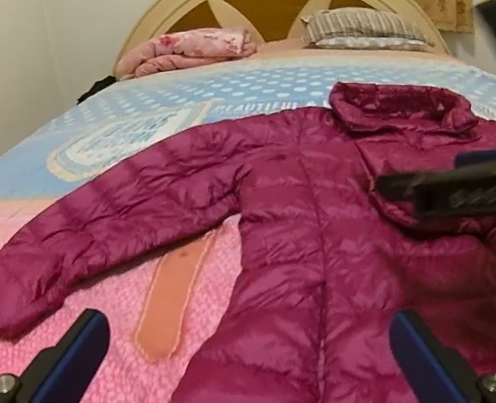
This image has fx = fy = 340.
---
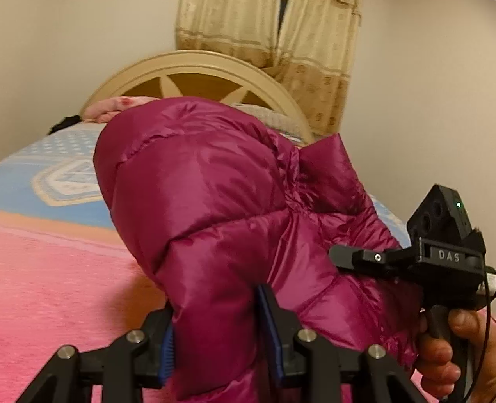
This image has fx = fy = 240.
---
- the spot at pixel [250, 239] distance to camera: 11.0 centimeters.
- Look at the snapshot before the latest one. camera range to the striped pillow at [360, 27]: 125.9 centimeters.
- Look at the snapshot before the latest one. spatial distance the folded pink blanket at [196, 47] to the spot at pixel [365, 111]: 89.2 centimeters.
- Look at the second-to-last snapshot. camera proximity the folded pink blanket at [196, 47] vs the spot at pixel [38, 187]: The spot at pixel [38, 187].
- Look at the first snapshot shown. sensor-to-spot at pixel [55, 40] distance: 169.1 centimeters.
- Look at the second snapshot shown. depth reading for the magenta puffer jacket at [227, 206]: 10.8 centimeters.
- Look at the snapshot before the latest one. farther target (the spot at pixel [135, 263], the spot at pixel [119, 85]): The spot at pixel [119, 85].
